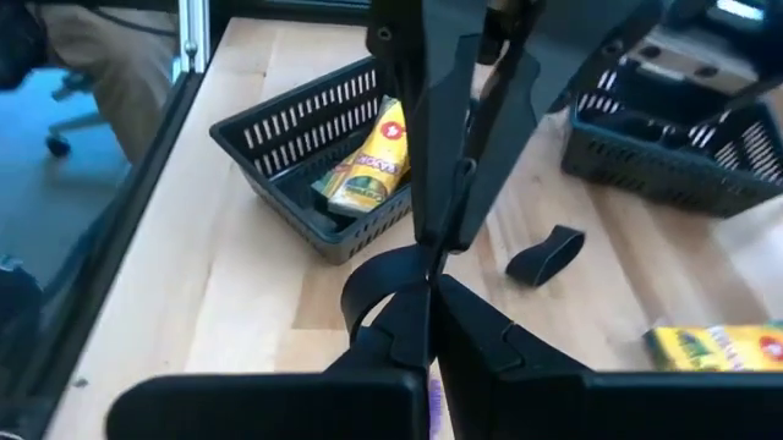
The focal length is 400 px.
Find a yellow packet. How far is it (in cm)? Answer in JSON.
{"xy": [357, 188], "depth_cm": 24.4}
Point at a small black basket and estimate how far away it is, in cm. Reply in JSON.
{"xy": [289, 138], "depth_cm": 27.2}
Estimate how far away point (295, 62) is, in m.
0.379
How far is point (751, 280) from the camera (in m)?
0.270
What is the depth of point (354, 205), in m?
0.240
